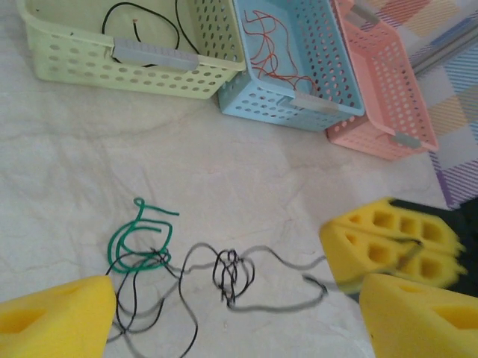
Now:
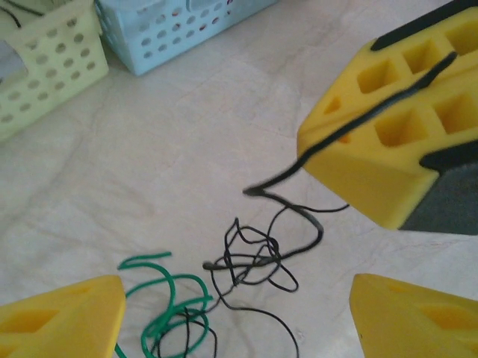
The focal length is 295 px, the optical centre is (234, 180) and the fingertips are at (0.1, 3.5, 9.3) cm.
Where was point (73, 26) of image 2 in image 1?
[222, 70]
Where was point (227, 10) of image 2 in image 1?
[290, 117]
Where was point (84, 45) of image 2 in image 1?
[216, 80]
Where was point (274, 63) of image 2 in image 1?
[295, 162]
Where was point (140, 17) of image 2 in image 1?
[256, 90]
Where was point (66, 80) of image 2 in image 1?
[189, 87]
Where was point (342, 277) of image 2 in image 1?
[267, 308]
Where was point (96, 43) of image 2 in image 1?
[220, 83]
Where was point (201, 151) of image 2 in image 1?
[231, 178]
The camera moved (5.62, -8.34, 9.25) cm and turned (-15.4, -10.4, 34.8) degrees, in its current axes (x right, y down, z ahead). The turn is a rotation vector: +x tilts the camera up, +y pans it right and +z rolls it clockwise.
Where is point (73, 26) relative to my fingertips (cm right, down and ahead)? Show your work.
Same point in image 1: (222, 70)
Lens distortion: small
Without the rotation = (222, 70) rotated by (15.4, 10.4, -34.8) degrees = (180, -11)
Parallax in x = 180 - 73 = 107 px
Pixels from centre = 180 - 234 = -54 px
Depth = (focal length * move right - pixels from centre * move ahead) / parallax = (295 * 5.62 - (-54) * 9.25) / 107 = (1657.9 - (-499.5)) / 107 = 2157.4 / 107 = 20.2 cm
Right of the camera: about -11.2 cm
Down from the camera: about -10.7 cm
From the fingertips = (right, down, depth) - fingertips = (-11.2, -10.7, 20.2) - (0.1, 3.5, 9.3) = (-11.3, -14.2, 10.9) cm
If I closed now, would that point be between the fingertips? no
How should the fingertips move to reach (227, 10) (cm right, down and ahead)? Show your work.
Same point in image 1: (290, 117)
Lens distortion: small
Without the rotation = (290, 117) rotated by (15.4, 10.4, -34.8) degrees = (274, -16)
Parallax in x = 274 - 227 = 47 px
Pixels from centre = 274 - 234 = 40 px
Depth = (focal length * move right - pixels from centre * move ahead) / parallax = (295 * 5.62 - 40 * 9.25) / 47 = (1657.9 - 370) / 47 = 1287.9 / 47 = 27.4 cm
Right of the camera = (x - centre x) * depth / focal length = (227 - 234) * 27.4 / 295 = -0.7 cm
Down from the camera = (y - centre y) * depth / focal length = (10 - 180) * 27.4 / 295 = -15.8 cm
From the fingertips = (right, down, depth) - fingertips = (-0.7, -15.8, 27.4) - (0.1, 3.5, 9.3) = (-0.8, -19.3, 18.1) cm
If I closed now, would that point be between the fingertips? no
